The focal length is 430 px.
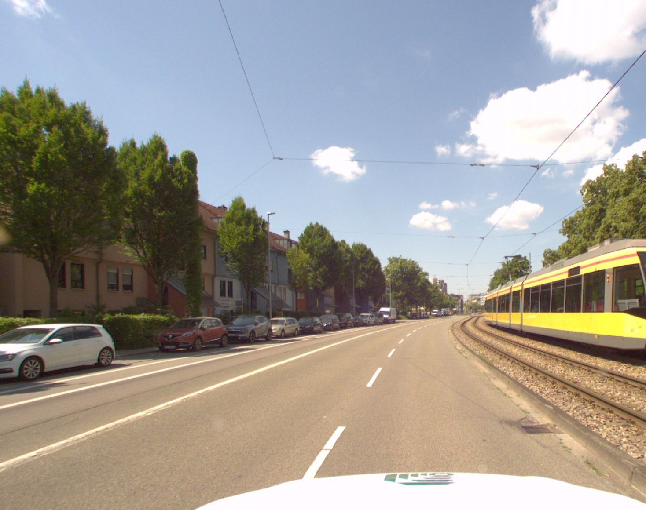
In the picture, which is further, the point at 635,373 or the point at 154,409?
the point at 635,373

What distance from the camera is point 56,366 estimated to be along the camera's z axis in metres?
13.7

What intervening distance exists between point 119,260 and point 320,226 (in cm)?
2926

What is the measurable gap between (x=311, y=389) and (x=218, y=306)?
2590 cm

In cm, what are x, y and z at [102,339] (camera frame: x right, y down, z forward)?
(-697, 284, 1554)

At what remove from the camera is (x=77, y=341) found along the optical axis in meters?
14.6

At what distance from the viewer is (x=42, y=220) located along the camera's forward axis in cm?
1881

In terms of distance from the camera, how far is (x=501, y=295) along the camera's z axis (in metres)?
28.8

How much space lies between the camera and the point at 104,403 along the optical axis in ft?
27.5

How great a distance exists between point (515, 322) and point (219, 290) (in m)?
26.7

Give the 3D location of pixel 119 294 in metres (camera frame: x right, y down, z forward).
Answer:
(-12.57, 2.76, 30.75)

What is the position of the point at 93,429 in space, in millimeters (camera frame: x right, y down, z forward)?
(-2975, 2325, 6212)

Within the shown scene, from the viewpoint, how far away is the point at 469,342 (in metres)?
18.7

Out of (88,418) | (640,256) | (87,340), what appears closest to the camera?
(88,418)

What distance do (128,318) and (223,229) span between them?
52.0 ft

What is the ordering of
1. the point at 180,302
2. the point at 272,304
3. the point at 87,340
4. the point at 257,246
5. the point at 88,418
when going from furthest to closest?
the point at 272,304 > the point at 257,246 > the point at 180,302 > the point at 87,340 > the point at 88,418

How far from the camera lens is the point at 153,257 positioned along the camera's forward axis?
26868 mm

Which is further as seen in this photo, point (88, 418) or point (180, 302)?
point (180, 302)

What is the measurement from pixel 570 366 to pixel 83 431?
1057 cm

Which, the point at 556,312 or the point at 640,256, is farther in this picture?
the point at 556,312

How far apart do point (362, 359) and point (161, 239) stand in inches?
703

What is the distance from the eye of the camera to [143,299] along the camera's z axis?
2629cm

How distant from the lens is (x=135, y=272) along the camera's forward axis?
106 ft
